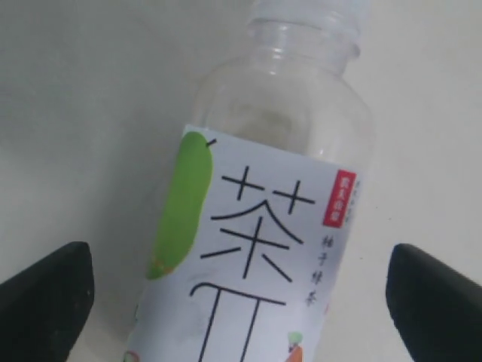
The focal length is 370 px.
I need to know whether the bottle located at (x=282, y=128) is less than 9.8 centimeters from the hand's fingertips. (Y/N)
Y.
What is the small red tag located at (x=344, y=197)'s position relative to the fingertips, in the tool frame?
Right by 3.1 centimeters / up by 2.6 centimeters / back by 0.4 centimeters.
Which way and how far, on each of its three axes, should the hand travel to reach the white label located at (x=248, y=301)?
Right by 0.3 centimeters / down by 0.2 centimeters / back by 1.4 centimeters.
